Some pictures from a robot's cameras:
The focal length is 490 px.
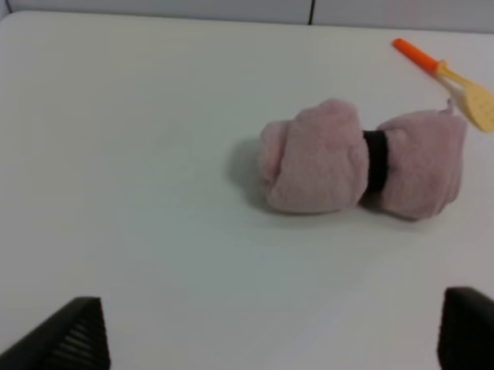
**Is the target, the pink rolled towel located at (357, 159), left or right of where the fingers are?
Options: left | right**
right

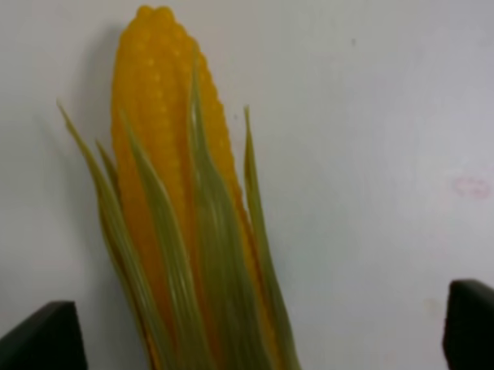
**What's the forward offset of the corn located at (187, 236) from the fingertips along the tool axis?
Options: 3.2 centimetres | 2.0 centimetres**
2.0 centimetres

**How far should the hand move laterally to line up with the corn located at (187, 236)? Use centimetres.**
left: 1.9 centimetres

